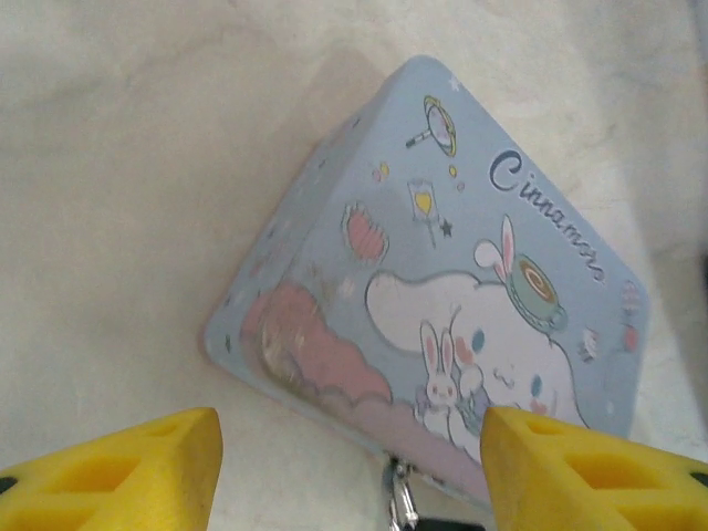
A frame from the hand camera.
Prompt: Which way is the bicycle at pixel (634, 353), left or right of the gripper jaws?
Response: Not in view

